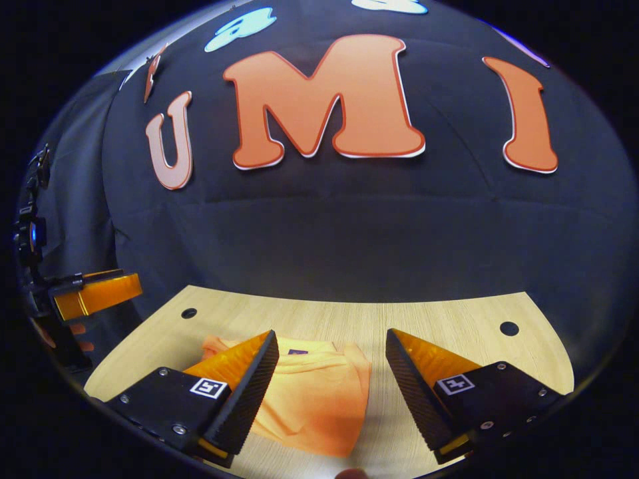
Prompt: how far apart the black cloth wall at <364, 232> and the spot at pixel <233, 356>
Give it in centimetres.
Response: 34.5 cm

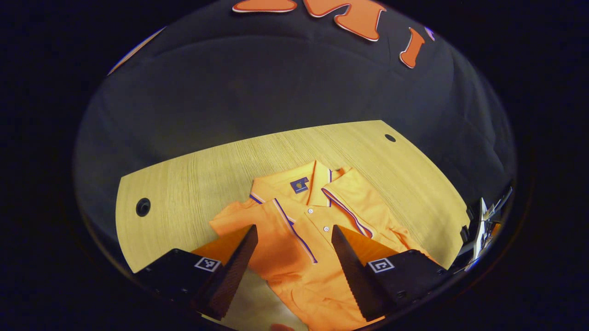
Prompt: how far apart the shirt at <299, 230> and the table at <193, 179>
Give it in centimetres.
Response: 26.2 cm

